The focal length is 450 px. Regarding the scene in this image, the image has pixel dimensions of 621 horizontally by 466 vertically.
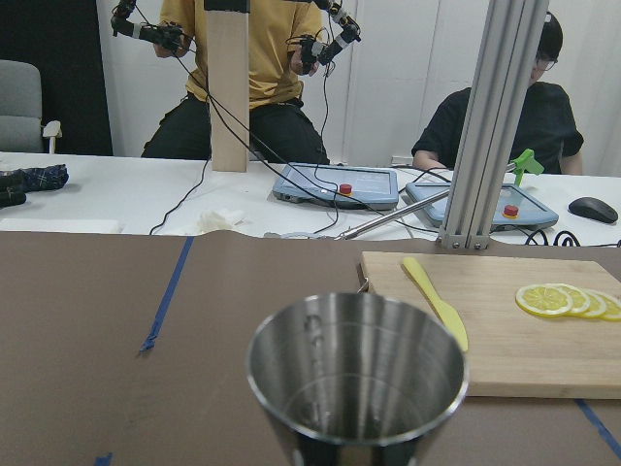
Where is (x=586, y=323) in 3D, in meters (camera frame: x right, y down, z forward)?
(0.298, 0.095, 0.487)

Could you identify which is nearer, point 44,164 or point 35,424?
point 35,424

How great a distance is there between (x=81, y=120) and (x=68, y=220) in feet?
5.121

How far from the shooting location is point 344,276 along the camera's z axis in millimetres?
578

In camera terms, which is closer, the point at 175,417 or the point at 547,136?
the point at 175,417

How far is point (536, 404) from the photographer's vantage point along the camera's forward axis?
1.317 feet

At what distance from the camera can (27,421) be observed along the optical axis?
13.92 inches

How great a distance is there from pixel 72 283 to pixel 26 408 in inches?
7.45

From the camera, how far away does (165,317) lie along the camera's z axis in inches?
18.92

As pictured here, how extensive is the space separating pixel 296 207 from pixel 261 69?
0.699 meters

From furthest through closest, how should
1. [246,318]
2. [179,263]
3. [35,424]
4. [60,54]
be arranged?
1. [60,54]
2. [179,263]
3. [246,318]
4. [35,424]

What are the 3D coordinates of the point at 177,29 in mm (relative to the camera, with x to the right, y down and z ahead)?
(-387, -594, 1301)

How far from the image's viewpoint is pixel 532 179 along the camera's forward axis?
4.370 feet

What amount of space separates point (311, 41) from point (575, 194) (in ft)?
2.754

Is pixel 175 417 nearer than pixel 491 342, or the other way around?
pixel 175 417

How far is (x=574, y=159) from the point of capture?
1570mm

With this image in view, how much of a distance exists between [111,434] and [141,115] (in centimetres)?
227.6

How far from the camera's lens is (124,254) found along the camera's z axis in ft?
1.949

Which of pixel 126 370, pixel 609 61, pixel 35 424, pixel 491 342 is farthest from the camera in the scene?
pixel 609 61

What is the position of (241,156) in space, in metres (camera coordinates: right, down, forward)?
(-0.188, -0.211, 1.212)

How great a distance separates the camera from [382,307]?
0.794ft

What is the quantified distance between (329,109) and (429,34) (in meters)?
0.635

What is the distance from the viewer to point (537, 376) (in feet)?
1.345
